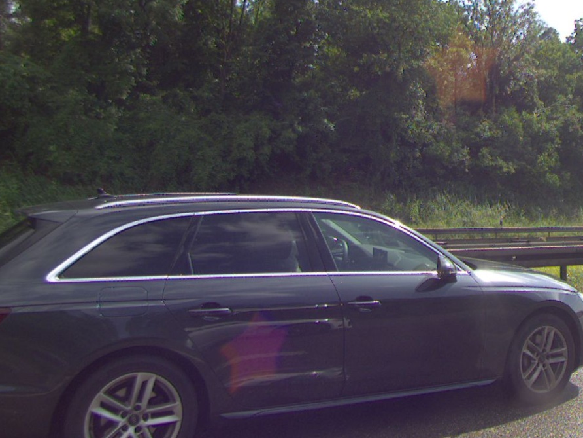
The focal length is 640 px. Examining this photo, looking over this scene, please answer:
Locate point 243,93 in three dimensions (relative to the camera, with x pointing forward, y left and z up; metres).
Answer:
(36.90, 2.61, 6.78)

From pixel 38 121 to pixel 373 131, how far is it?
17918 mm

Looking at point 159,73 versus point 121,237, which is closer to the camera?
point 121,237

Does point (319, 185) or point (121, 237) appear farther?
point (319, 185)

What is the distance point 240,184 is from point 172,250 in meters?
30.7

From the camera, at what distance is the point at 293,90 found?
37186 millimetres

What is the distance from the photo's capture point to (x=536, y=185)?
43735 mm

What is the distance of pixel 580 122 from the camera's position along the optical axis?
4537 centimetres

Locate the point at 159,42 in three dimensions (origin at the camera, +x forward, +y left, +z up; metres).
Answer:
(44.76, 8.73, 11.40)

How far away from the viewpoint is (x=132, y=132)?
117 ft

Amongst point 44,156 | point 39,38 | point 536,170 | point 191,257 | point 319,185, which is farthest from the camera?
point 39,38

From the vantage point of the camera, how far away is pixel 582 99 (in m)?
52.3

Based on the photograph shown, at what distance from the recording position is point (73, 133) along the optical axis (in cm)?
3341

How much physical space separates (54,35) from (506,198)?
1174 inches

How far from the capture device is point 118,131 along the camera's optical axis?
114ft

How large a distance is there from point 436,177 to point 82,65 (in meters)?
21.7

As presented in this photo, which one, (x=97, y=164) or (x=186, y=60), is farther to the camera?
(x=186, y=60)

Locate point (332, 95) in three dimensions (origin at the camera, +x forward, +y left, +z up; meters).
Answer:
(44.89, -2.88, 8.29)

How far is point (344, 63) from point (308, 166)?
11897mm

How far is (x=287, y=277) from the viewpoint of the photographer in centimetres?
358

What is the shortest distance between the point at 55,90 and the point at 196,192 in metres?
8.71

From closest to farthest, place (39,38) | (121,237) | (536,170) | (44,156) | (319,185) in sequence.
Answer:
(121,237), (44,156), (319,185), (536,170), (39,38)

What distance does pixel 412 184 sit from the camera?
3984 cm
